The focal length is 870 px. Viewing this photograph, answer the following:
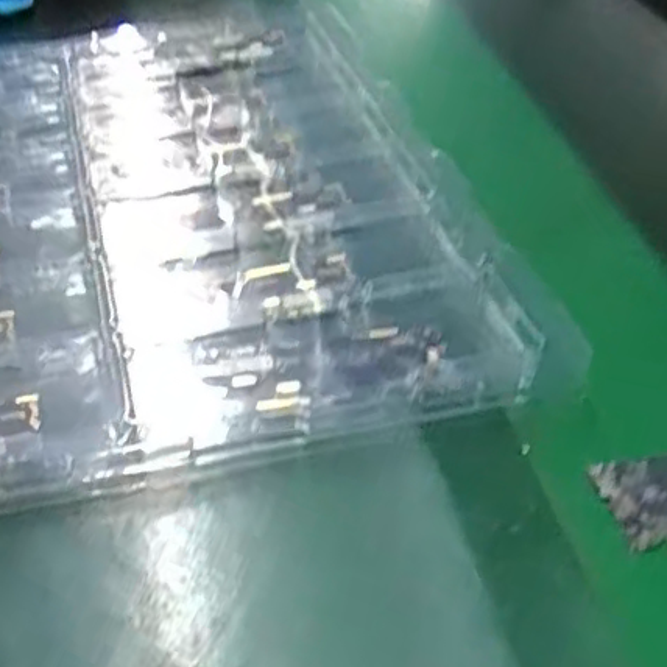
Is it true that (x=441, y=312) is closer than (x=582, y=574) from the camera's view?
No

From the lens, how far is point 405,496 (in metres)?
0.354

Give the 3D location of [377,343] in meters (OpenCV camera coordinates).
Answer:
(0.021, 0.006, 0.428)

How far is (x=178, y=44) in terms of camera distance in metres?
0.651

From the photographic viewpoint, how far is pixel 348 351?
1.394 ft

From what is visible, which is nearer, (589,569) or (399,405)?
(589,569)

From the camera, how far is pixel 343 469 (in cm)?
36.4

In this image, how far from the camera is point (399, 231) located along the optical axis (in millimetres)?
495

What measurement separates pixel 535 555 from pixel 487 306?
0.141m

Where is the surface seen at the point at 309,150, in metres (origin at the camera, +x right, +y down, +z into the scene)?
(-0.017, -0.111, 0.576)

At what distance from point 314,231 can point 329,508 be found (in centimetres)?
20.8

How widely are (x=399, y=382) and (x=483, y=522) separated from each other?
3.29 inches

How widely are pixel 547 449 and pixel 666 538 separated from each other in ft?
0.198

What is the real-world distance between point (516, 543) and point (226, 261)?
0.231 m

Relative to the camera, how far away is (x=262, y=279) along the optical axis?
0.472 metres

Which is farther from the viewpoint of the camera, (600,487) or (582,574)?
(600,487)

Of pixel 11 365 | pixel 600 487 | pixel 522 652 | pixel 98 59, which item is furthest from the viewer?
pixel 98 59

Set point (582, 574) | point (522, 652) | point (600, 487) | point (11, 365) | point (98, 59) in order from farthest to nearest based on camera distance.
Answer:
point (98, 59)
point (11, 365)
point (600, 487)
point (582, 574)
point (522, 652)

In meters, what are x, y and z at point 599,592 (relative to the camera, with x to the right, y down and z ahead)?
(0.103, 0.101, 0.335)

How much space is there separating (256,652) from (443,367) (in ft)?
0.541

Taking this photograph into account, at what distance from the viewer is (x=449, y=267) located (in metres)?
0.468

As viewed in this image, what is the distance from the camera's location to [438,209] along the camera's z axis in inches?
19.82

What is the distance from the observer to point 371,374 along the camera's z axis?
411mm
